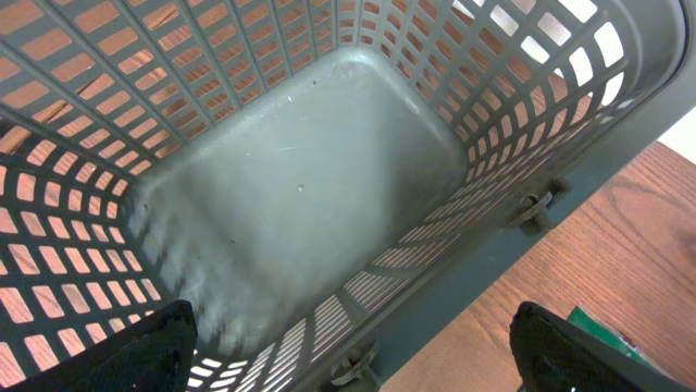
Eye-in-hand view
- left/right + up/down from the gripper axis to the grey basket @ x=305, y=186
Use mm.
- Shift 53 millimeters to the left and 95 millimeters down.
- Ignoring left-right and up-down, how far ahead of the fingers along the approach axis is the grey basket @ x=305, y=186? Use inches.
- Something like 11.7 inches.
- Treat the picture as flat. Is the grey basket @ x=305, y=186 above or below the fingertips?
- The grey basket @ x=305, y=186 appears above the fingertips in the picture.
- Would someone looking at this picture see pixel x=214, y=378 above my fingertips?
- No.
